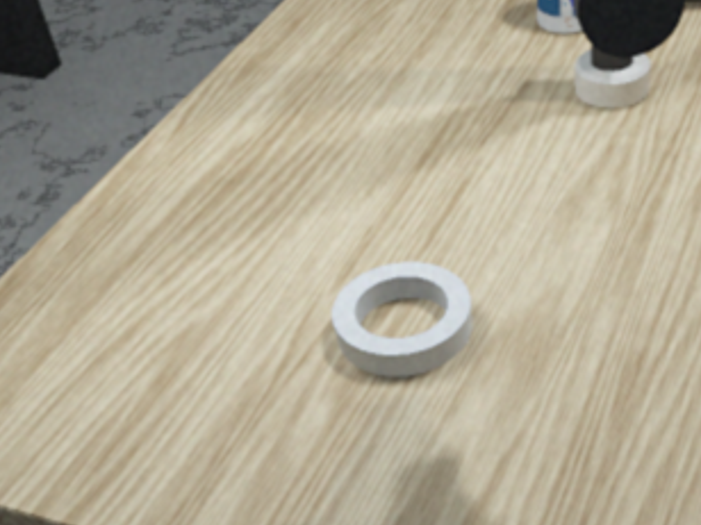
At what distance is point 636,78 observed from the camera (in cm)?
111.2

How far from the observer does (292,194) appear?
1.096m

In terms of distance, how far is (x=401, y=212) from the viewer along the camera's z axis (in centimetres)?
104.8

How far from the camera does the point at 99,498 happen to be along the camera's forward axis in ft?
2.735

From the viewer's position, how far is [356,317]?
3.028 ft

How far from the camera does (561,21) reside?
125.0cm

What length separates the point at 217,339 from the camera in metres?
0.949

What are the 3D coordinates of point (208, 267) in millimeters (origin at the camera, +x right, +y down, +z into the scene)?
(-123, 5, 1027)

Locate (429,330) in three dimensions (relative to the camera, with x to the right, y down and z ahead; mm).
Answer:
(62, 53, 882)

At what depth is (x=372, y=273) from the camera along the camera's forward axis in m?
0.947

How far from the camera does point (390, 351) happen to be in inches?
34.29

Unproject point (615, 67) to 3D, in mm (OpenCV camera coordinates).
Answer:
(263, -195, 1117)
